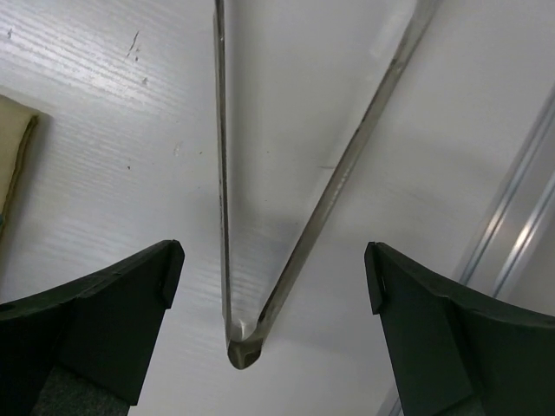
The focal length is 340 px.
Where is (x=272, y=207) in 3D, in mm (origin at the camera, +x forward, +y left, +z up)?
(201, 7, -1)

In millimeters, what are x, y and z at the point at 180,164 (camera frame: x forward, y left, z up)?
(187, 57, 23)

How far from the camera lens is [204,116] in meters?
0.183

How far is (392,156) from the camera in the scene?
0.204 metres

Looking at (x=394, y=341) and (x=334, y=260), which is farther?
(x=334, y=260)

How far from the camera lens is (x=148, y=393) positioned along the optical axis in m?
0.219

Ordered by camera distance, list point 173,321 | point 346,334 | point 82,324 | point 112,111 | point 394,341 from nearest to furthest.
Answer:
point 82,324 → point 394,341 → point 112,111 → point 173,321 → point 346,334

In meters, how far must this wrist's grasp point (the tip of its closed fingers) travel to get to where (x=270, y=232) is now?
0.055

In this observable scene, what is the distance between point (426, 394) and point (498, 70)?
192 mm

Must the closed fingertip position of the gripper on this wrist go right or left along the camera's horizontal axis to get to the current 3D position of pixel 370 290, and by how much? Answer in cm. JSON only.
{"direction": "right", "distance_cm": 4.5}

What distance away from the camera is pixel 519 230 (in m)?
0.230

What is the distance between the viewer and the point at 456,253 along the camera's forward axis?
0.744 feet

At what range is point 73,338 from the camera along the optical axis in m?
0.080

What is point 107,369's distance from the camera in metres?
0.095

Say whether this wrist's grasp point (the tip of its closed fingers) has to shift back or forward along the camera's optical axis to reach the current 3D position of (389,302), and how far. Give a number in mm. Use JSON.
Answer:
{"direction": "back", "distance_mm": 25}

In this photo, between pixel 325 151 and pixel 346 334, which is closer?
pixel 325 151

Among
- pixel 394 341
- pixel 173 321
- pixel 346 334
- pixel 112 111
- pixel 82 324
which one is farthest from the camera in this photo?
pixel 346 334

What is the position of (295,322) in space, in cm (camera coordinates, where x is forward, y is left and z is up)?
(22.2, -0.7, -7.7)

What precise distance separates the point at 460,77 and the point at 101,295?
210 millimetres

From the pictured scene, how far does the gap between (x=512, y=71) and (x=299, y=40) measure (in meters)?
0.130

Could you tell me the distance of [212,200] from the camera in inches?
7.66

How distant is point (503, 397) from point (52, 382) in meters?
0.092

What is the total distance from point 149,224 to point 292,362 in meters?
0.131

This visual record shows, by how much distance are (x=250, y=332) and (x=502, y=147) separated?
0.199 meters

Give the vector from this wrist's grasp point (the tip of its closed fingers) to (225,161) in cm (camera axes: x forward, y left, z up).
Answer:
(4.1, 2.7, 4.4)

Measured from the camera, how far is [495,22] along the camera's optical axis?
19.2 centimetres
